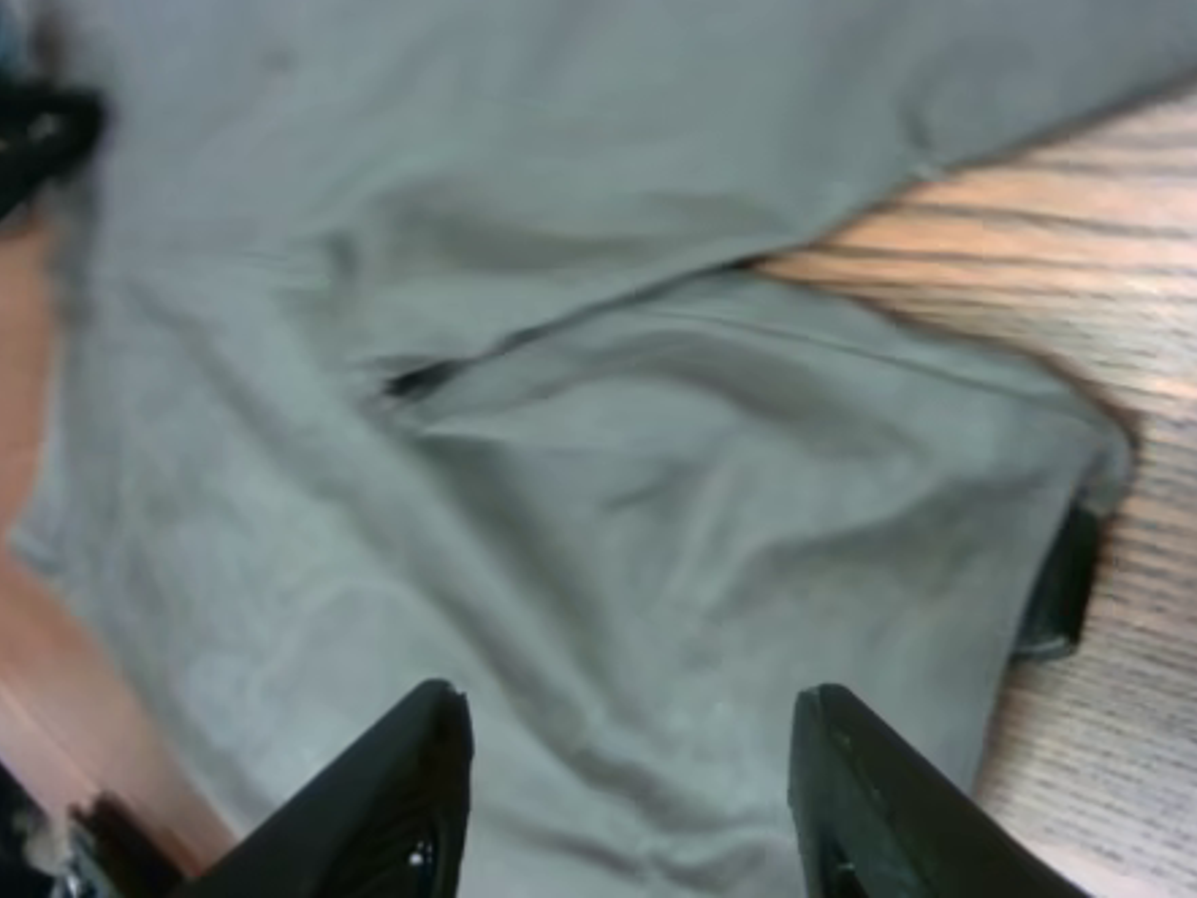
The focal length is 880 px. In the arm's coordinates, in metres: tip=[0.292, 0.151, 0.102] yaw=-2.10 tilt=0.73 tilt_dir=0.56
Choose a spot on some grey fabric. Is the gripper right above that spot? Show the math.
Grey fabric: pixel (582, 465)
Going straight down, the gripper lands at: (966, 527)
Gap right in the image ~ -0.108 m
Gap up in the image ~ 0.001 m
Image right, in the arm's axes = (cos(yaw), sin(yaw)) = (cos(-2.10), sin(-2.10)) = (-0.505, -0.863)
Image up, in the arm's axes = (-sin(yaw), cos(yaw)) = (0.863, -0.505)
Move = gap right * image right + gap up * image up = -0.108 * (-0.505, -0.863) + 0.001 * (0.863, -0.505) = (0.055, 0.093) m
Target = tip + move = (0.292, 0.151) + (0.055, 0.093) = (0.347, 0.244) m
Length of the move = sqrt(0.055**2 + 0.093**2) = 0.108 m
Lined up (within 0.02 m)? 0.108 >= 0.02, so no
